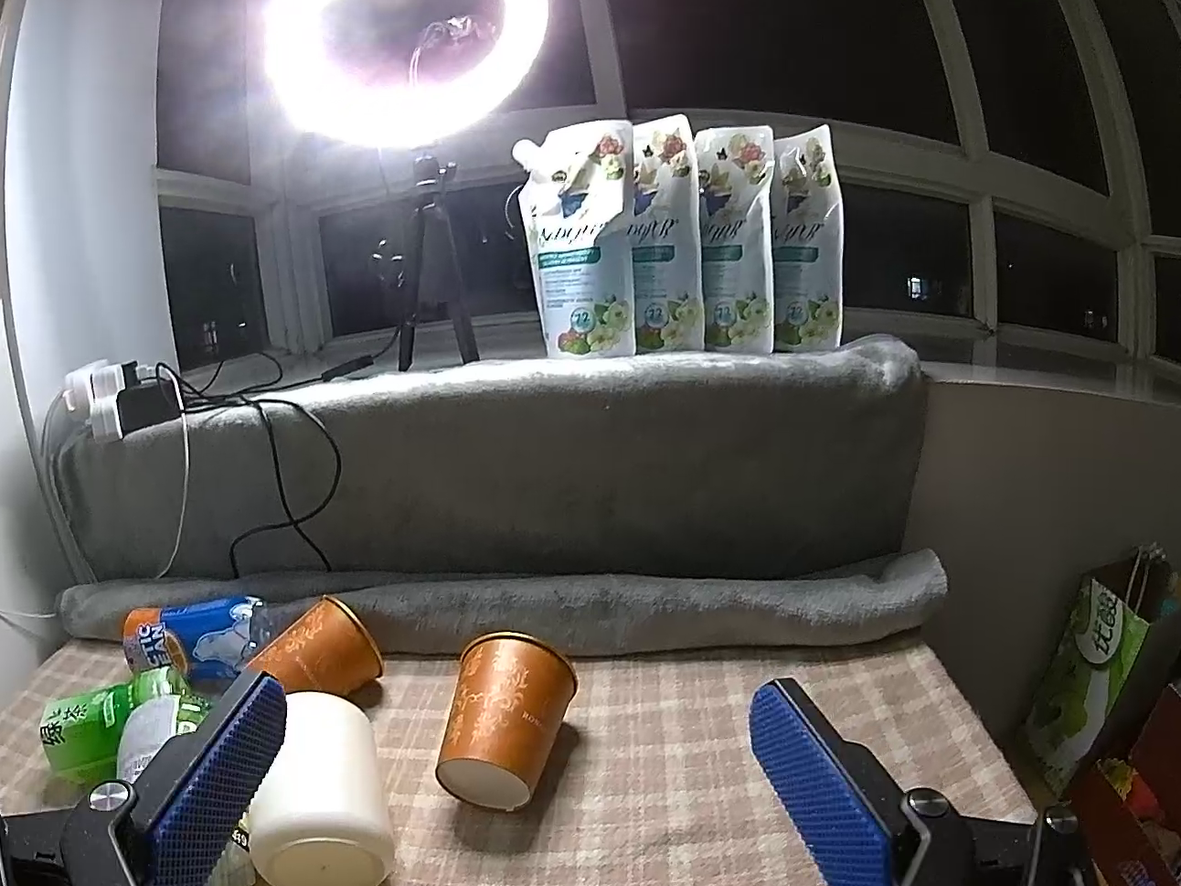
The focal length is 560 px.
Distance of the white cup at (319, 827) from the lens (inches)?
8.3 inches.
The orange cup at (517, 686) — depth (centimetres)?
30.1 centimetres.
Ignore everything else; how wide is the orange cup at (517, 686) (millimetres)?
60 millimetres.
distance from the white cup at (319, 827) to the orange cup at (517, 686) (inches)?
5.2 inches.
